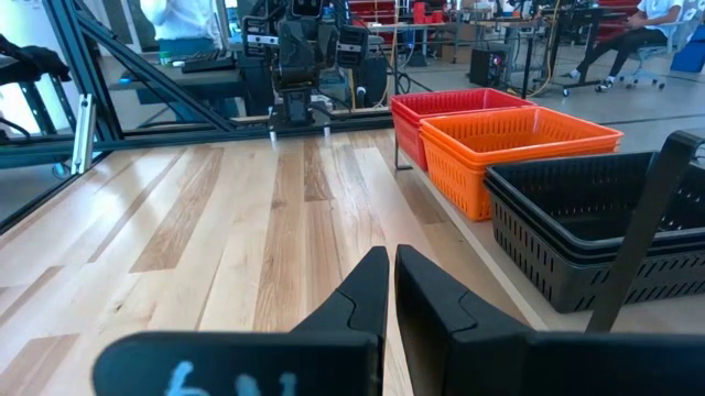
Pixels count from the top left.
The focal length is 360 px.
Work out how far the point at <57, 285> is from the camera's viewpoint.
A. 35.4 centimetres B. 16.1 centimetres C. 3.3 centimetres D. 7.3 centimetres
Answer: A
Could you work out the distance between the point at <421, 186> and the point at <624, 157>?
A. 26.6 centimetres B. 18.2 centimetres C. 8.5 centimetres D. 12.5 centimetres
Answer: A
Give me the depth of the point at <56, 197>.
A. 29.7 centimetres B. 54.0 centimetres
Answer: B
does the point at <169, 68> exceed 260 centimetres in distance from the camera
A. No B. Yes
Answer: A
